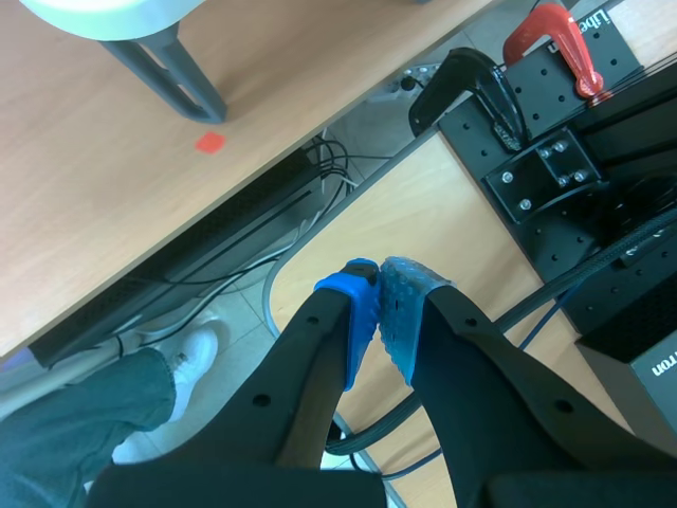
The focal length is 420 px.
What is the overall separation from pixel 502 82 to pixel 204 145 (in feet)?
0.92

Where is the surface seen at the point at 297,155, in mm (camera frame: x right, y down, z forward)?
(-60, -146, 567)

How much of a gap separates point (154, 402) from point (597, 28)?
1.02 metres

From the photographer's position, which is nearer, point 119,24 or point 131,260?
point 119,24

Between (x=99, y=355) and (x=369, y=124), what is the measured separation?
858mm

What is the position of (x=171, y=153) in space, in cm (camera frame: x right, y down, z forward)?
(-16.8, -10.7, 40.8)

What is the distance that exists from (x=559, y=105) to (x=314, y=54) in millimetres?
239

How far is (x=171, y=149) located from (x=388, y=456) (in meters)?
0.37

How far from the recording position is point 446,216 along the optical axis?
0.40 metres

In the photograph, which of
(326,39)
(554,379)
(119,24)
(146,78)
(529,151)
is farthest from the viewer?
(326,39)

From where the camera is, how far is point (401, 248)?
39.9cm

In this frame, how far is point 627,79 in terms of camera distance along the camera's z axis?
1.275 feet

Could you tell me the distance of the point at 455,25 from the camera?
16.06 inches

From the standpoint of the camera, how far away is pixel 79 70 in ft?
1.32

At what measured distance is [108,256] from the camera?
412 mm

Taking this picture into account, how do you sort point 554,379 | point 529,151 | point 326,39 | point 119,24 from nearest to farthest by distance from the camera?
1. point 554,379
2. point 119,24
3. point 529,151
4. point 326,39

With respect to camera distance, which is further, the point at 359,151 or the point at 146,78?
the point at 359,151

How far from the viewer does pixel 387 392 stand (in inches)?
15.78

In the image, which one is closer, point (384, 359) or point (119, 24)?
point (119, 24)

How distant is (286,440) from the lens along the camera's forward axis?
2.44 inches

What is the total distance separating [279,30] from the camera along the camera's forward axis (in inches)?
15.86

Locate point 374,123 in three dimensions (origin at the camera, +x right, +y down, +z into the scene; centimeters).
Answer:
(8.7, -36.9, 110.2)

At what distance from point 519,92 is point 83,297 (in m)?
0.47
